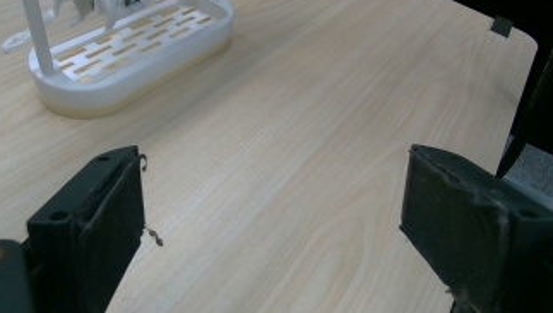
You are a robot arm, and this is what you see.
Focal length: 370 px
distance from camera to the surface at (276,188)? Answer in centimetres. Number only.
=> 22.6
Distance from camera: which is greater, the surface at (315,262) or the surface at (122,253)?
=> surface at (315,262)
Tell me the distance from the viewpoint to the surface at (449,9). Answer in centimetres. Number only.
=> 45.7
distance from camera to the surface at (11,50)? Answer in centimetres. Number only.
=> 24.7
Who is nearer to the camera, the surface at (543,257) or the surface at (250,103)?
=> surface at (543,257)
